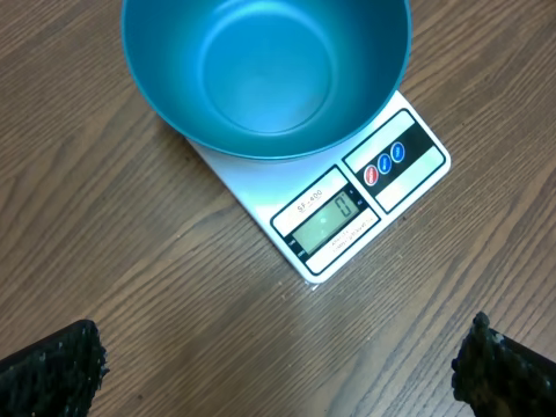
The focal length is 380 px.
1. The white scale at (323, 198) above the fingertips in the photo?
yes
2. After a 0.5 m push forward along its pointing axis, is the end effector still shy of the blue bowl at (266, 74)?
no
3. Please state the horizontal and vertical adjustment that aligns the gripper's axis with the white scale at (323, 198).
right 2.8 cm / down 4.6 cm
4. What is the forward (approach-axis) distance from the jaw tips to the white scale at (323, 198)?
18.8 cm
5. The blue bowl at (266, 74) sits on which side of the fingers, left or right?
left
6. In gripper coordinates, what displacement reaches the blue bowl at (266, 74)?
left 1.5 cm / up 3.9 cm / forward 22.1 cm
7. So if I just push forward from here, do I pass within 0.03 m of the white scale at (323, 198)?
no
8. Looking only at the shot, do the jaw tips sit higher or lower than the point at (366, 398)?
higher
